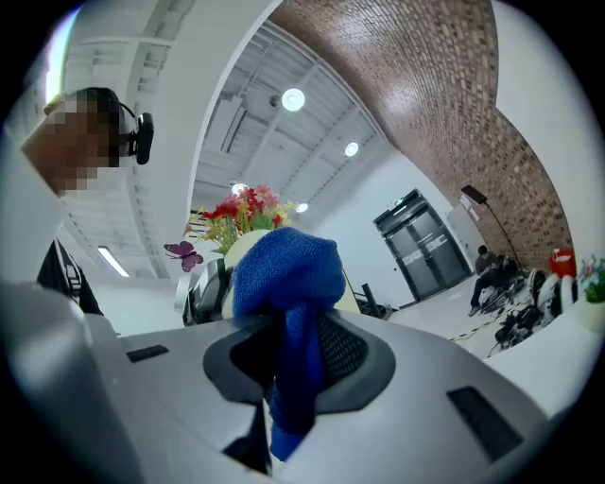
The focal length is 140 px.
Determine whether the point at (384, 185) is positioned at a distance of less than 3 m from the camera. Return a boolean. false
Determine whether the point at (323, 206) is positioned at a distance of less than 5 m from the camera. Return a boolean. false
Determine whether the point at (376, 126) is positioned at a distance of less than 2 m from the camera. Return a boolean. false
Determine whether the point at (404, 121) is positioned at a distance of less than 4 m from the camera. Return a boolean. true
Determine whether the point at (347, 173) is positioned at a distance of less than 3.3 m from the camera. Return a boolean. false
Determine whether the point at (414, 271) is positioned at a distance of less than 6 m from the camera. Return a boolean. true
